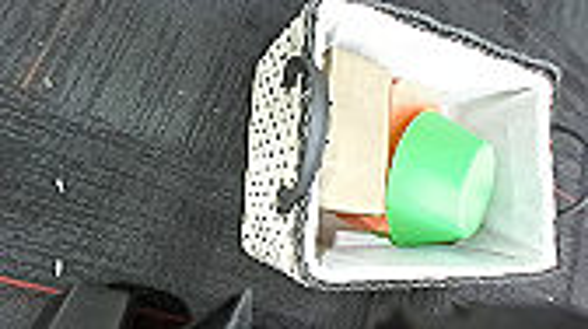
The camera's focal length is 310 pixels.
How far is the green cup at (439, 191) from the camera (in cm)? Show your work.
Actual size ≈ 16.4 cm
Edge pixels: (439, 117), (439, 239)
Size in the image = 239 - 117 = 122 px
Depth = focal length × actual size / size in the image = 310 × 16.4 / 122 = 41.7 cm
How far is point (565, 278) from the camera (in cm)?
71.9
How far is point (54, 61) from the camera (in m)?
0.359
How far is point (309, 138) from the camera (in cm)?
24.7
